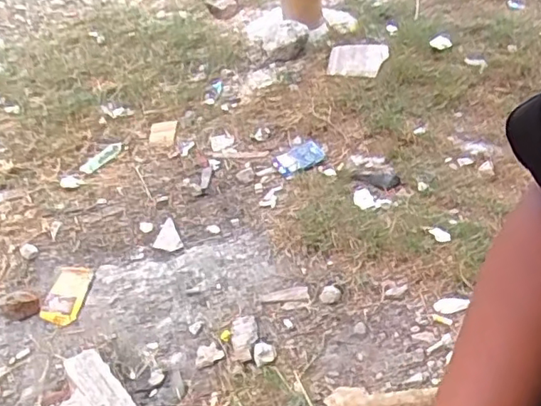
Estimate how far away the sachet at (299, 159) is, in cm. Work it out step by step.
Opposite edges: (276, 168), (323, 148)
Actual size: about 11.1 cm
Size in pixels = sqrt((323 - 276)^2 + (168 - 148)^2) = 51 px
Focal length: about 570 px
Distance from the camera = focal length * actual size / size in pixels = 570 * 11.1 / 51 = 124.1 cm
